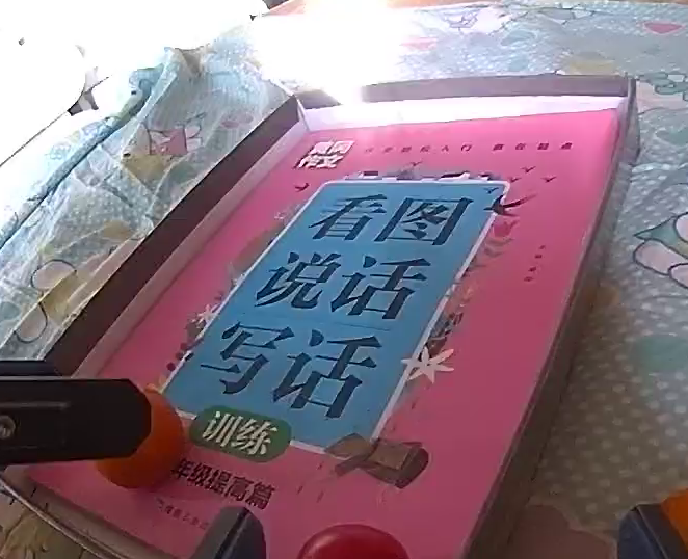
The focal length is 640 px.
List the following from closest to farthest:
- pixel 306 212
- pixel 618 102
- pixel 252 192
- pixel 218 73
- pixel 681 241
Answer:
pixel 681 241 < pixel 618 102 < pixel 306 212 < pixel 252 192 < pixel 218 73

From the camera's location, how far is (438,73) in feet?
1.494

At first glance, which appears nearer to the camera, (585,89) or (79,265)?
(585,89)

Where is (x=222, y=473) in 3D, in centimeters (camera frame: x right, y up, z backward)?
(-4.7, -7.1, -22.8)

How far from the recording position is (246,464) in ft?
0.743

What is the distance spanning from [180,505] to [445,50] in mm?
401

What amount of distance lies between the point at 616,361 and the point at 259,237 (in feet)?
0.672

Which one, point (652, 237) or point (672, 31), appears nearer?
point (652, 237)

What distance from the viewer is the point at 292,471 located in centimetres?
21.7

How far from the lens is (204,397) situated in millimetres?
265

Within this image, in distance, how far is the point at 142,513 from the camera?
22.7 centimetres

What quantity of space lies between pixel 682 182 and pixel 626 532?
0.224 meters

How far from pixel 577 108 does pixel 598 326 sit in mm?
149

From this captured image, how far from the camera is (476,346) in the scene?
9.11 inches

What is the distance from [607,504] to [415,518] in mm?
60

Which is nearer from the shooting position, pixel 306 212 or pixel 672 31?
pixel 306 212

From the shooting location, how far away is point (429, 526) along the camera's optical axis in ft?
0.601

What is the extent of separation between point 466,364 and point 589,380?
4.5 centimetres

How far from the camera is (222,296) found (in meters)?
0.316

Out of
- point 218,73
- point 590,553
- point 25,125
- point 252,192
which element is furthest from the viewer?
point 25,125

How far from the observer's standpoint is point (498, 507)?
0.515 feet

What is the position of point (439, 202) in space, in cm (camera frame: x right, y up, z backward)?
(4.7, 3.9, -31.5)

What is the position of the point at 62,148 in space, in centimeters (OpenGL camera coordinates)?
(-31.7, 15.1, -65.7)
